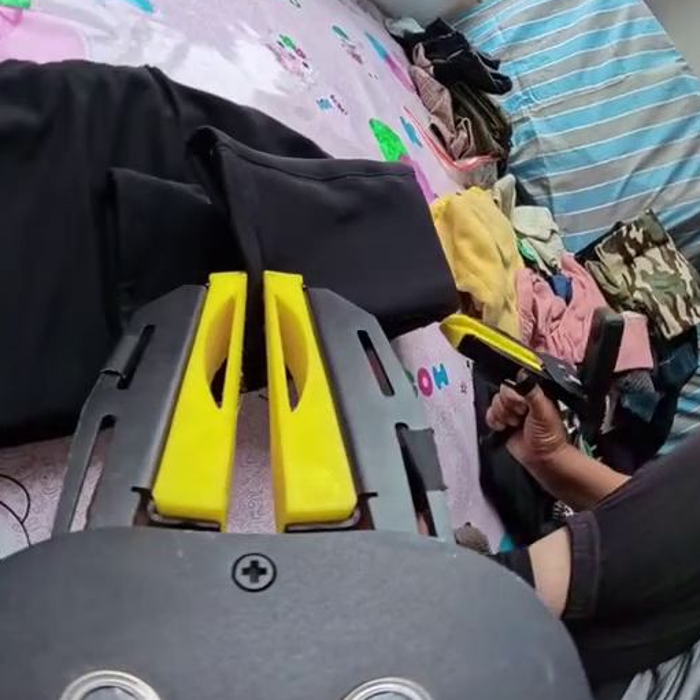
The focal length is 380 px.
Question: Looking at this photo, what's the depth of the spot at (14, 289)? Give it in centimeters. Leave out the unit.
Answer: 14.3

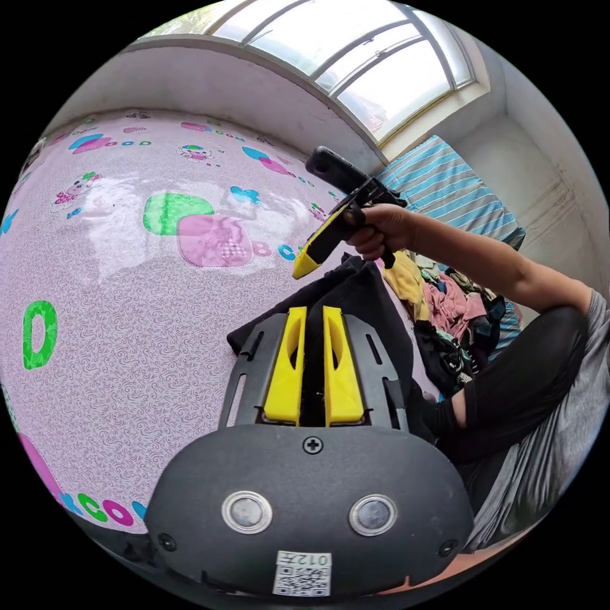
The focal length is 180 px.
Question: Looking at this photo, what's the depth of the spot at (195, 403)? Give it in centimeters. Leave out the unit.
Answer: 17.8

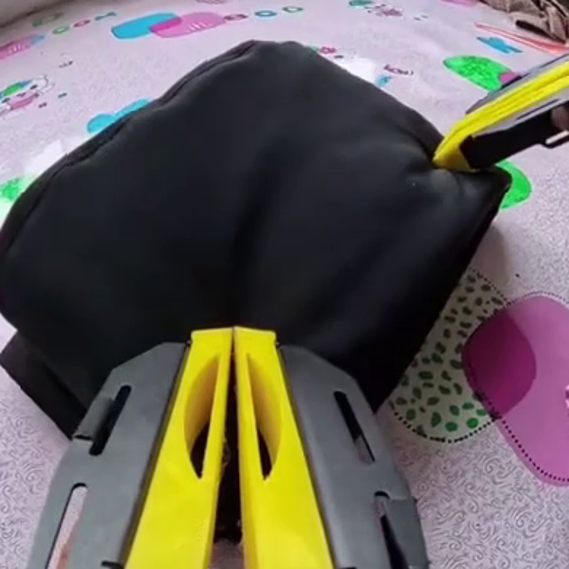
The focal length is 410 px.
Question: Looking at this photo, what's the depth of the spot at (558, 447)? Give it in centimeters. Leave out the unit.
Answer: 26.0

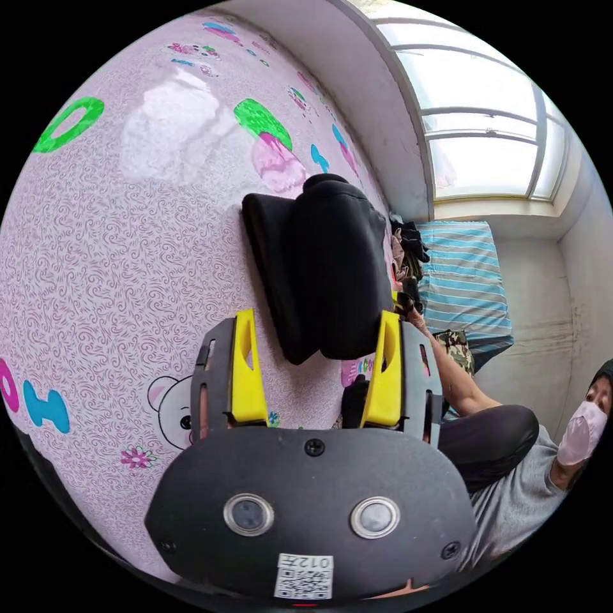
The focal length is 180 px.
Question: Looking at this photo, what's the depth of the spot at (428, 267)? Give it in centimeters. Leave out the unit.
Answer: 157.3

